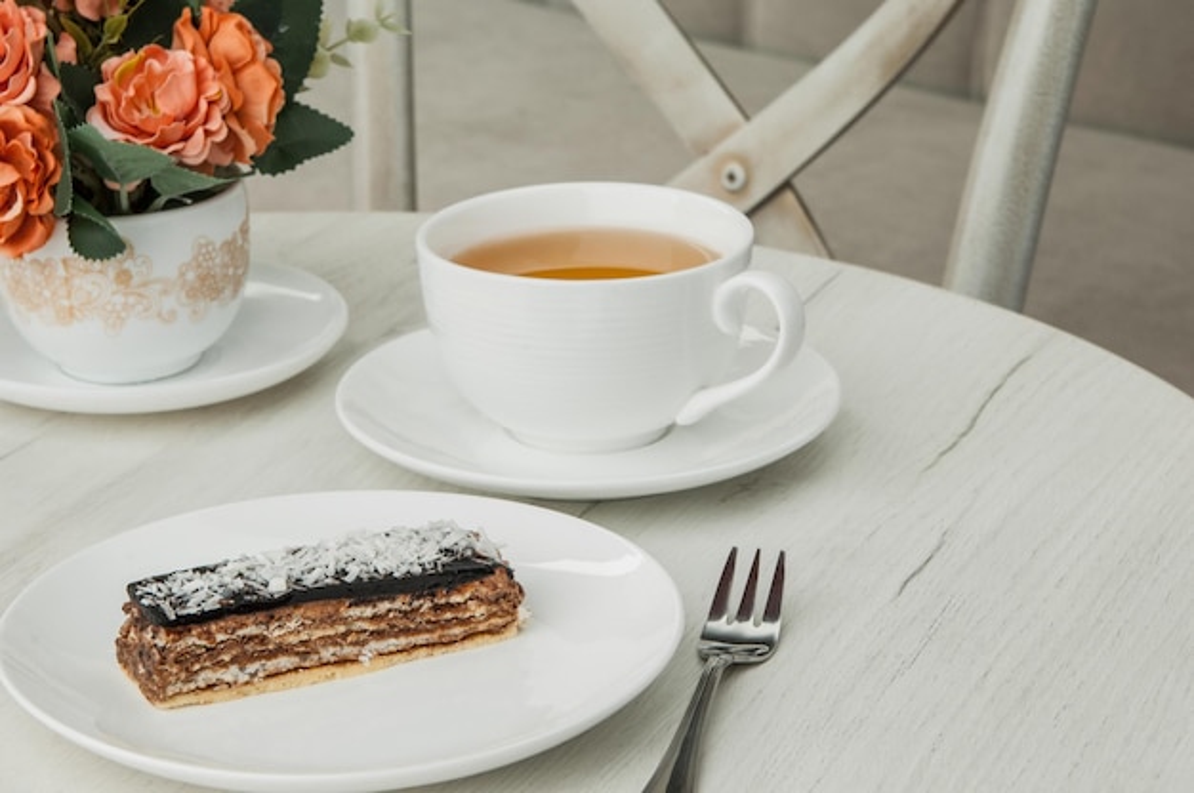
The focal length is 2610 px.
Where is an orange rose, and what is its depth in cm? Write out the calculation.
Location: (161, 103)
Endpoints: (96, 86), (226, 126)
Span in the image = √((226 - 96)² + (126 - 86)²) = 136 px
Real span ≈ 4.1 cm
Distance from the camera = focal length × real span / span in the image = 2610 × 4.1 / 136 = 78.7 cm
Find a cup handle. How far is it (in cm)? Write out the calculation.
Location: (733, 326)
Endpoints: (689, 424), (782, 279)
Span in the image = √((782 - 689)² + (424 - 279)²) = 172 px
Real span ≈ 5.1 cm
Distance from the camera = focal length × real span / span in the image = 2610 × 5.1 / 172 = 77.4 cm
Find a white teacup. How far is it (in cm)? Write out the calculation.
Location: (592, 321)
Endpoints: (424, 302), (802, 325)
Span in the image = √((802 - 424)² + (325 - 302)²) = 379 px
Real span ≈ 11.2 cm
Distance from the camera = focal length × real span / span in the image = 2610 × 11.2 / 379 = 77.1 cm
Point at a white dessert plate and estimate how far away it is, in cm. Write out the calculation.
Location: (500, 464)
Endpoints: (344, 426), (817, 433)
Span in the image = √((817 - 344)² + (433 - 426)²) = 473 px
Real span ≈ 14.4 cm
Distance from the camera = focal length × real span / span in the image = 2610 × 14.4 / 473 = 79.5 cm
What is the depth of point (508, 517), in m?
0.73
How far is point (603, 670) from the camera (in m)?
0.66
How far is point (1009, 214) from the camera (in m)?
1.01
